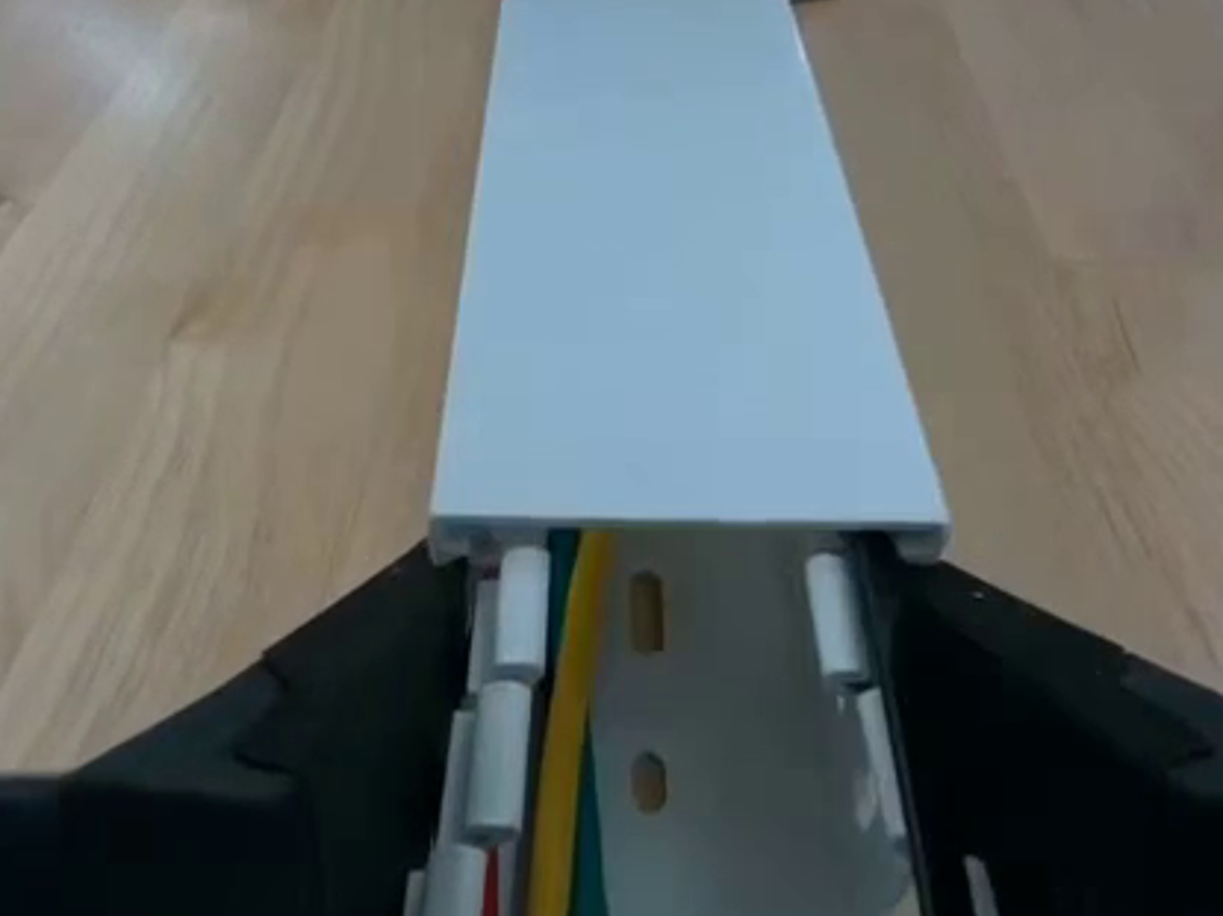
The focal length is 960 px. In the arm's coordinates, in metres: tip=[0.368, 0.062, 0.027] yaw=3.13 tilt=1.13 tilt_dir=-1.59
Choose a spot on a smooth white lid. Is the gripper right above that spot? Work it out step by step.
Smooth white lid: pixel (685, 225)
Where the gripper would land: (672, 579)
Gap right in the picture ≈ 0.003 m
Gap up in the picture ≈ 0.040 m
Picture right, in the arm's axes = (cos(yaw), sin(yaw)) = (cos(3.13), sin(3.13)) = (-1.000, 0.012)
Picture up, in the arm's axes = (-sin(yaw), cos(yaw)) = (-0.012, -1.000)
Move = gap right × picture right + gap up × picture up = 0.003 × (-1.000, 0.012) + 0.040 × (-0.012, -1.000) = (-0.003, -0.040) m
Target = tip + move = (0.368, 0.062) + (-0.003, -0.040) = (0.365, 0.022) m
Length of the move = √((-0.003)² + (-0.040)²) = 0.040 m
Lined up (within 0.02 m)? 0.040 ≥ 0.02, so no
